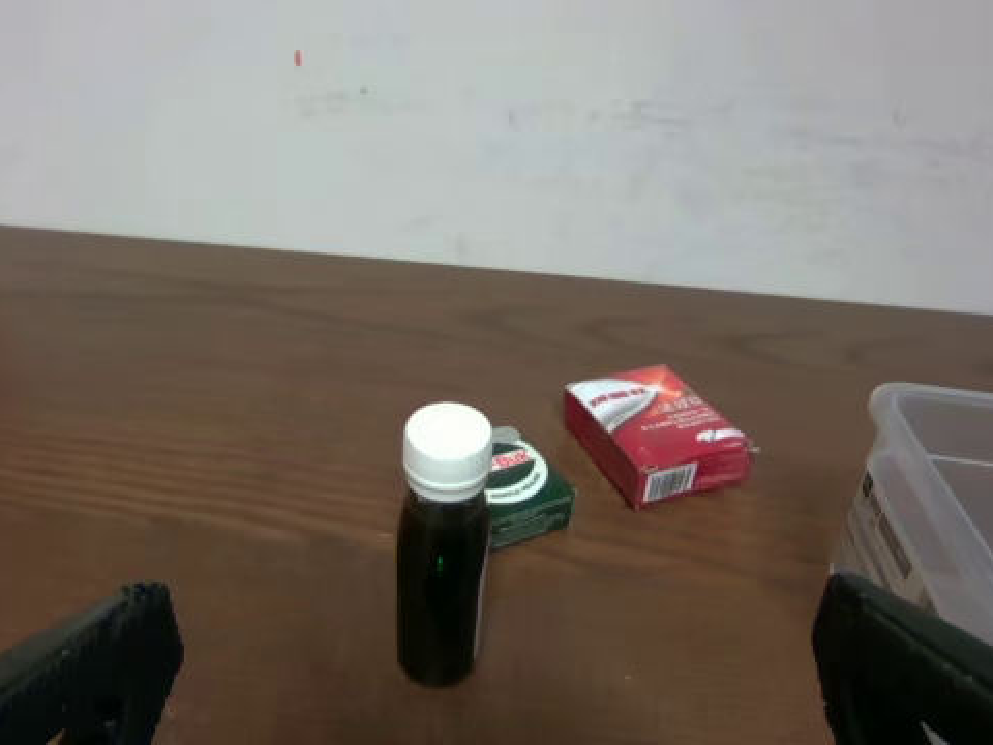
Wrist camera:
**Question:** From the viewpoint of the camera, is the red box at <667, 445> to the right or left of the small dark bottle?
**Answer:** right

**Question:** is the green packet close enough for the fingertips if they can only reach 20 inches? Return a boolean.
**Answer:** true

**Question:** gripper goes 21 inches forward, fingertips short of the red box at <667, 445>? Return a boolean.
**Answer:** false

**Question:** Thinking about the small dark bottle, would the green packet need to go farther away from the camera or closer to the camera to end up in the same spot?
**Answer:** closer

